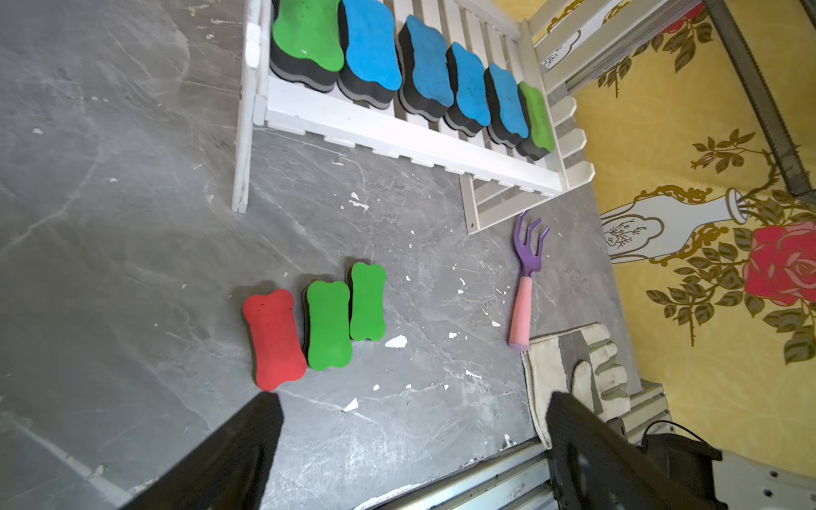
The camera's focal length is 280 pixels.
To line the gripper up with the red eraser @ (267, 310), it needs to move 12 centimeters left.
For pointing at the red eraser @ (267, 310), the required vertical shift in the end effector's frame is down.
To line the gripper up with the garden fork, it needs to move 20 centimeters right.
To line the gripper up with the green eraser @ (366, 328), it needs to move 4 centimeters left.
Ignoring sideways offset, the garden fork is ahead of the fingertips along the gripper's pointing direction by 34 centimeters.
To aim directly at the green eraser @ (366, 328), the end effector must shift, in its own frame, down.
